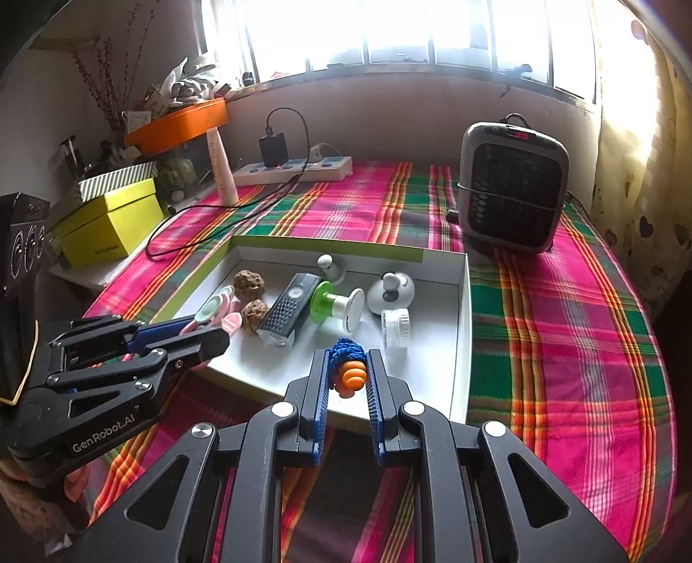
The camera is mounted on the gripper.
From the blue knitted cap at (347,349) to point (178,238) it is 39 cm.
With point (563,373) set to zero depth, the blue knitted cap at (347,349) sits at -3 cm.
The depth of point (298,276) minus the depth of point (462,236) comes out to -5 cm.
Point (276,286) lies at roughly 25 cm from the camera.
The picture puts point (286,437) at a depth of 7 cm.
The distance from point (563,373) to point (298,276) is 23 cm.
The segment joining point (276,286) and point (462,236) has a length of 21 cm.
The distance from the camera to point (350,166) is 46 cm.
